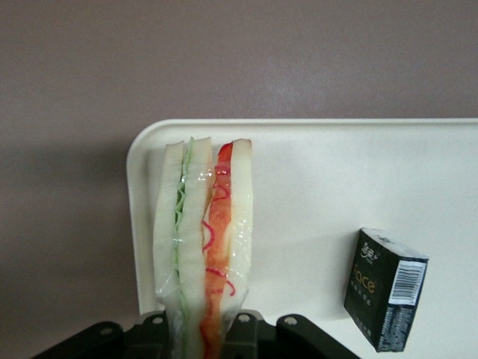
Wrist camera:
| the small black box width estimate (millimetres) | 56 |
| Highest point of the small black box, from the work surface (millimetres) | 58 |
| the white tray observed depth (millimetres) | 235 |
